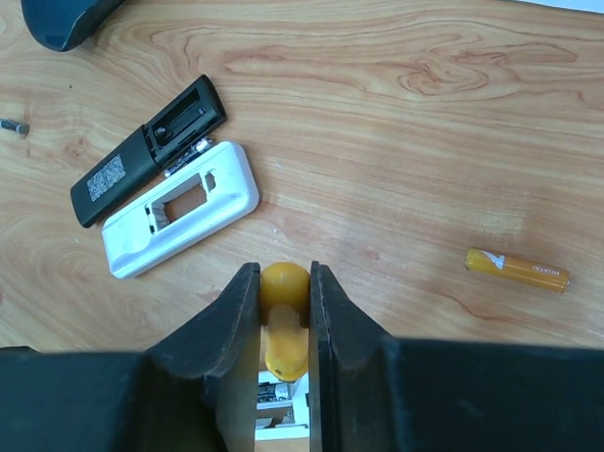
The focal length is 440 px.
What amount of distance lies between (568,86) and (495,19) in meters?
0.050

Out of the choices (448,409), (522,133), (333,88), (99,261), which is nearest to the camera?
(448,409)

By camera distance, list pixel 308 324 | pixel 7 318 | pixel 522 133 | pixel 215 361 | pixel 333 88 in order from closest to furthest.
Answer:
pixel 215 361 < pixel 308 324 < pixel 522 133 < pixel 333 88 < pixel 7 318

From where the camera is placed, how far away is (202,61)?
0.312 meters

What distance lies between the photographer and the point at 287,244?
0.267 metres

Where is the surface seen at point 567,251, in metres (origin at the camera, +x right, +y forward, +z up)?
(0.119, 0.202, -0.011)

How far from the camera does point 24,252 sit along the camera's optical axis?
39.2 centimetres

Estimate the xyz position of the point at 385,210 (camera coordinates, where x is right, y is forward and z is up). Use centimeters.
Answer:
(4.5, 24.1, 0.8)

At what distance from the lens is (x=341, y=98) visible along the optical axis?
25.9cm

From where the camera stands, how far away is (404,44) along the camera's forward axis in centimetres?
24.5

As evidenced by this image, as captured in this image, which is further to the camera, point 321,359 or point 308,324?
point 308,324

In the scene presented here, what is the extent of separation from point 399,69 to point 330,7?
0.210 feet

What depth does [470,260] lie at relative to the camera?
0.211 m

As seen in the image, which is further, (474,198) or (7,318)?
(7,318)

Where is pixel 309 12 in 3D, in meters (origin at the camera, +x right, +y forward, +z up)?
(0.004, 0.275, 0.135)

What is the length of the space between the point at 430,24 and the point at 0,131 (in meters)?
0.423

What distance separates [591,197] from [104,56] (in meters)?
0.364

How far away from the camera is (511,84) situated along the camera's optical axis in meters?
0.219

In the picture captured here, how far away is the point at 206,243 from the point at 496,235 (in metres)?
0.177

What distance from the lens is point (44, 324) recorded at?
0.369m

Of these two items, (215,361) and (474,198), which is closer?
(215,361)

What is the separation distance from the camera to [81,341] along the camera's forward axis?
0.345m

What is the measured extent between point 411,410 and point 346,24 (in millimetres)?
267
